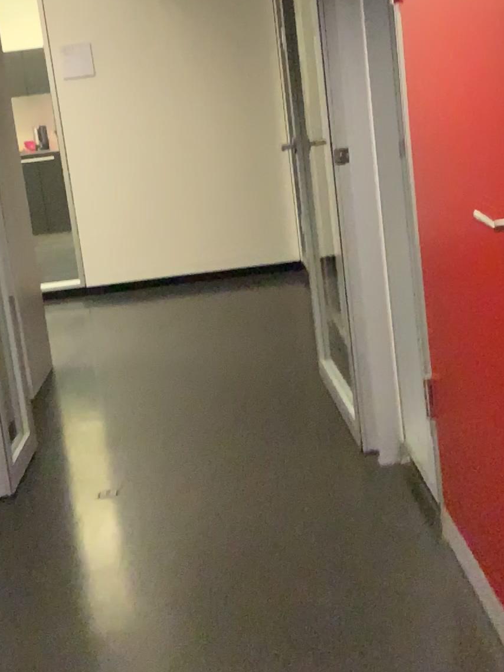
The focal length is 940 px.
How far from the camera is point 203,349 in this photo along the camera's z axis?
4.86 metres

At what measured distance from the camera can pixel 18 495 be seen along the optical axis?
3362 millimetres

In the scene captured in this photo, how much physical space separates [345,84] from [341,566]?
149cm

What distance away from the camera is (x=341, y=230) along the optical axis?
325cm

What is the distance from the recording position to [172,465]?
3.48 meters

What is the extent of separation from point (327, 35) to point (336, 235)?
0.69 m

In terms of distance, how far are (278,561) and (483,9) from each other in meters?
1.66

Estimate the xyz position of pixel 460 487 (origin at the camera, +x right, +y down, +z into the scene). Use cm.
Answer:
(50, 36, 236)

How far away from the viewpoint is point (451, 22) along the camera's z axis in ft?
6.30

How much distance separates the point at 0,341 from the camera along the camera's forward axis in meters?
3.59

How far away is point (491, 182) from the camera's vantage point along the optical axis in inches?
71.1

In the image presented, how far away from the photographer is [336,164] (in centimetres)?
318

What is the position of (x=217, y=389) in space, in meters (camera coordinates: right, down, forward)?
(-0.16, 0.24, 4.25)

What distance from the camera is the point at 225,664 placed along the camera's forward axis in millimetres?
2317

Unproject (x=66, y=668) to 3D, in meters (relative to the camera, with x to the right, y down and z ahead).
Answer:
(-0.45, 0.80, 2.37)

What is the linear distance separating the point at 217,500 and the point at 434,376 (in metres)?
1.03
